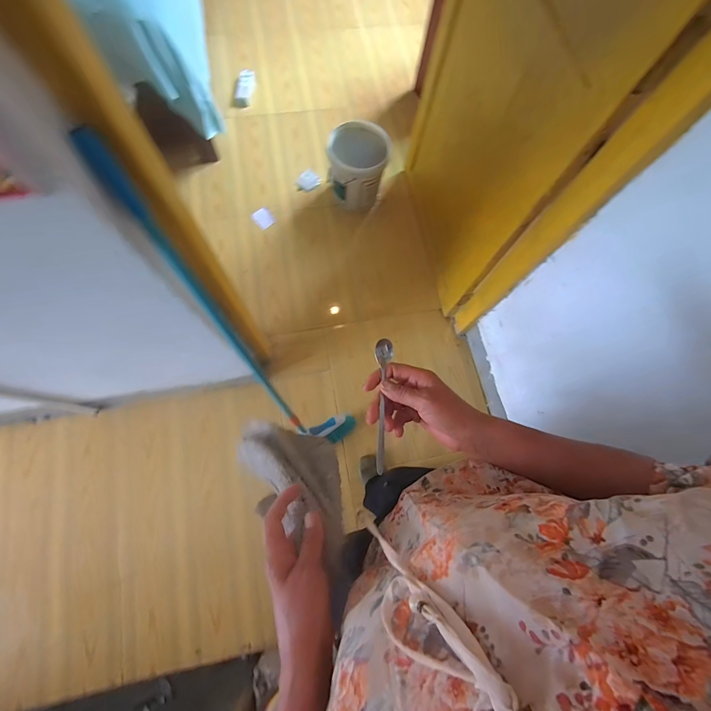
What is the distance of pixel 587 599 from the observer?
0.178 m

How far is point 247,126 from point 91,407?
1.495 metres

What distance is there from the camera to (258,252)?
1520mm

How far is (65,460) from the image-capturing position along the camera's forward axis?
131.0cm

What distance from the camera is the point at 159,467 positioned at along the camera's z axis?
1316 mm

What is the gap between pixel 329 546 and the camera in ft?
1.137

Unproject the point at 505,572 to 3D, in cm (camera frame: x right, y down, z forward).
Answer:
(9.2, 13.4, 20.7)

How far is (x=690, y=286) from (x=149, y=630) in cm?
178.5

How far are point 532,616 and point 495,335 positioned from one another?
1155mm

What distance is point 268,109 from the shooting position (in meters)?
1.713

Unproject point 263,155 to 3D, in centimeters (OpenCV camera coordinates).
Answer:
(-45.9, -99.9, 167.8)

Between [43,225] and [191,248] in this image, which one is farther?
[43,225]

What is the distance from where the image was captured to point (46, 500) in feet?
4.170

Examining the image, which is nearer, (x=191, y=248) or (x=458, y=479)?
(x=458, y=479)

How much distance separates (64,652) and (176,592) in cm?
39.4

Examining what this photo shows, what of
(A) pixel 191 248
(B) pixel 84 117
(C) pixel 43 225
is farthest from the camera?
(C) pixel 43 225

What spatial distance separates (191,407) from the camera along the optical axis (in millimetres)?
1324

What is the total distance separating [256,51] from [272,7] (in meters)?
0.416

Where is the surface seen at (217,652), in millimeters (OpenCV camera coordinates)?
(-480, 1033, 1172)

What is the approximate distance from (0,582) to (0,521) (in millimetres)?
209

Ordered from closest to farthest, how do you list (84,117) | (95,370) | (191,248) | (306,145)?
(84,117) < (191,248) < (95,370) < (306,145)

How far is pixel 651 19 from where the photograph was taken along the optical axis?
1.674 ft

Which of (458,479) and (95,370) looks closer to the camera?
(458,479)
